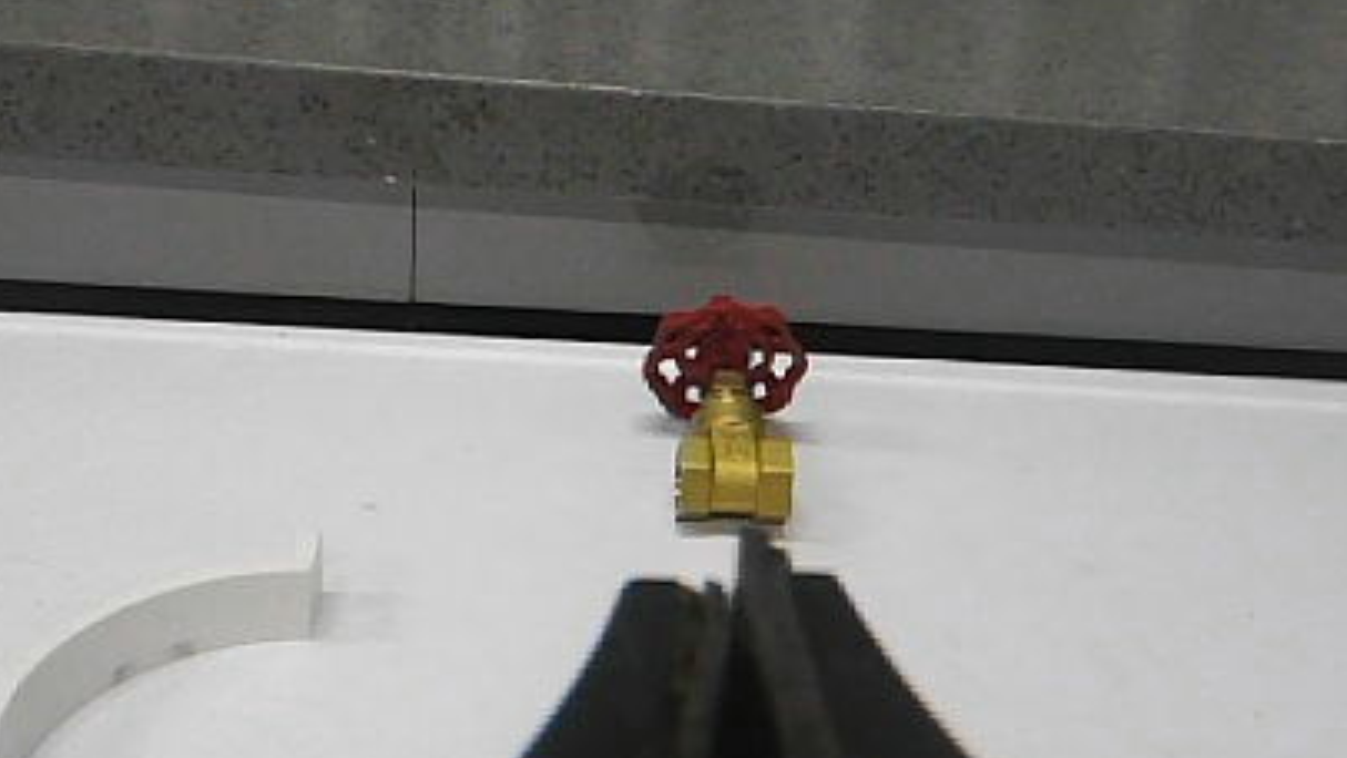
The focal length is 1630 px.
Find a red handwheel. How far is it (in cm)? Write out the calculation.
Pixel: (733, 334)
Edge pixels: (646, 359), (805, 353)
Apparent size = √((805 − 646)² + (359 − 353)²) = 159 px
Actual size ≈ 5.2 cm
Depth = focal length × actual size / apparent size = 1630 × 5.2 / 159 = 53.3 cm
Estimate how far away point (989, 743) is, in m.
0.411
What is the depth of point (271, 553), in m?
0.459
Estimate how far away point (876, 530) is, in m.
0.497
